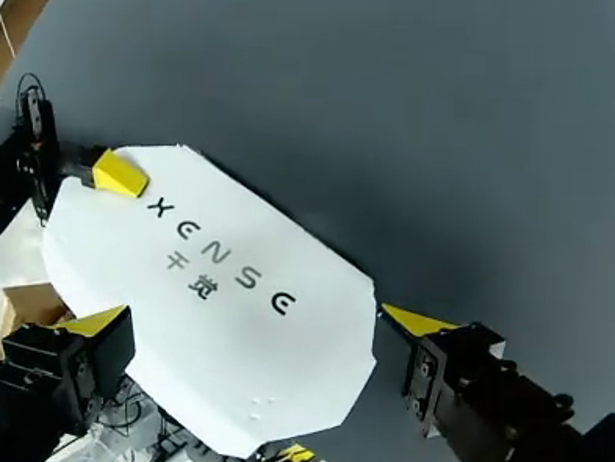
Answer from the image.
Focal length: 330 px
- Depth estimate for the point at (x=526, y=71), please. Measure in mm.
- The estimated depth of the point at (x=526, y=71) from the camera is 249 mm.
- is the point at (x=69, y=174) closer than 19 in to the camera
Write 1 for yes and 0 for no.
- 1
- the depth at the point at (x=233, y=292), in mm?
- The point at (x=233, y=292) has a depth from the camera of 185 mm.
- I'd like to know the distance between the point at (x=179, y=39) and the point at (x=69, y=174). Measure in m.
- The estimated distance from the point at (x=69, y=174) to the point at (x=179, y=39) is 0.211 m.
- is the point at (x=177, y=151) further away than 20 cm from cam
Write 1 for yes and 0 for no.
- 1
